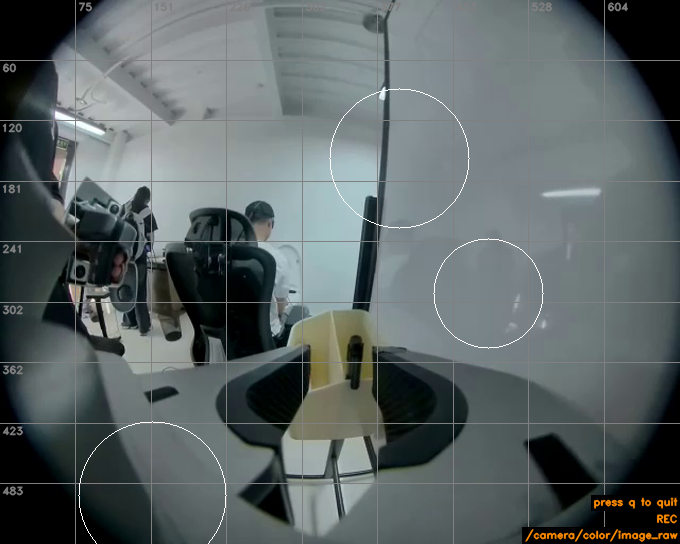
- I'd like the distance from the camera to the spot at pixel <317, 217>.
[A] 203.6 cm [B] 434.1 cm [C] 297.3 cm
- [A] 203.6 cm
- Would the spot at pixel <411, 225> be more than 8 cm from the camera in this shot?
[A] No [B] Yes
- [B] Yes
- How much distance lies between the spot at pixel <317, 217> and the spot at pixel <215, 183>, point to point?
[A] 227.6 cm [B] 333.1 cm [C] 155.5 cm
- [C] 155.5 cm
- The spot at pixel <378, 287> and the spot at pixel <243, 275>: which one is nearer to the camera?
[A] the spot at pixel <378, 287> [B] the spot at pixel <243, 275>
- [A] the spot at pixel <378, 287>
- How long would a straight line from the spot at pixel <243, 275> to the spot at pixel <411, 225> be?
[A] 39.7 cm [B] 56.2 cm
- [B] 56.2 cm
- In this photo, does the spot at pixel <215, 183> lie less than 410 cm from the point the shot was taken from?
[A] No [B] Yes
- [B] Yes
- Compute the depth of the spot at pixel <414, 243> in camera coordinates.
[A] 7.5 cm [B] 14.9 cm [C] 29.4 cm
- [B] 14.9 cm
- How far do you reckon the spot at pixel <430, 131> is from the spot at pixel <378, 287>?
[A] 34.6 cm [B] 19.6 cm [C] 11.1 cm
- [B] 19.6 cm
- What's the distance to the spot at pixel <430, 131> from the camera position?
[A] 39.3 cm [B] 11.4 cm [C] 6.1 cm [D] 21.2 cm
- [B] 11.4 cm
